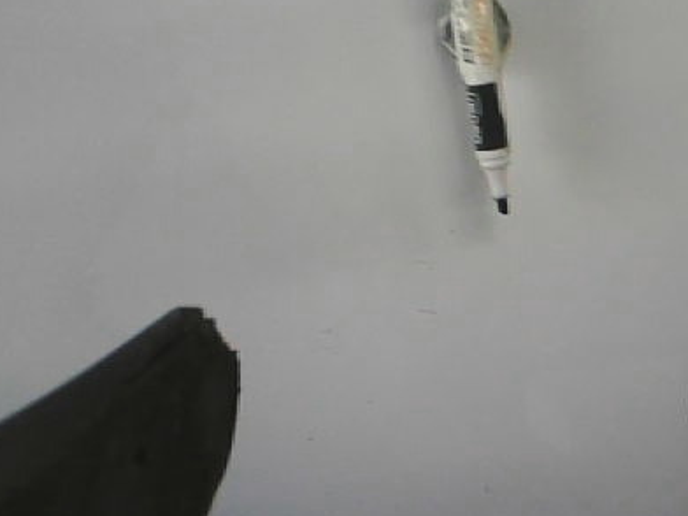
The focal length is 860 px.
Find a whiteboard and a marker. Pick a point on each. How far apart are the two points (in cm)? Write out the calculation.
Whiteboard: at (181, 92), depth ~ 37.0 cm
Marker: at (478, 23), depth ~ 34.5 cm
Offset across the image ~ 12.9 cm
Depth offset = 37.0 - 34.5 = 2.5 cm
Straight-line distance = sqrt(offset across the image**2 + depth offset**2) = sqrt(12.9**2 + 2.5**2) = 13.1 cm
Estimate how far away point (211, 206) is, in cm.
38.2
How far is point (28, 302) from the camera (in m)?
0.39
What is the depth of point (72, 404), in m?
0.09
